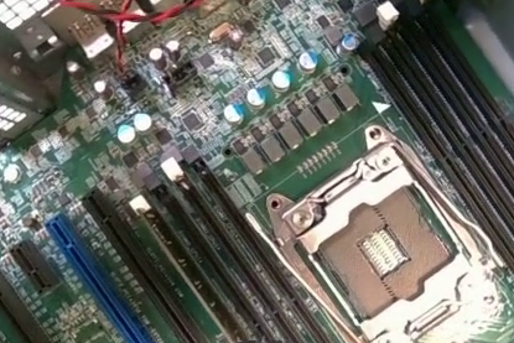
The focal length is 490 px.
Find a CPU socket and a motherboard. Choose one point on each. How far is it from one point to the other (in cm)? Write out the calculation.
CPU socket: pixel (385, 256), depth ≈ 22.5 cm
Motherboard: pixel (323, 77), depth ≈ 22.6 cm
Offset in the image plane ≈ 8.8 cm
Depth offset = 22.6 − 22.5 = 0.1 cm
Total distance = √(offset in the image plane² + depth offset²) = √(8.8² + 0.1²) = 8.8 cm
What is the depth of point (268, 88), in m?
0.23
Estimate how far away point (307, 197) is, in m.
0.22
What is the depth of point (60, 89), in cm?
22.9
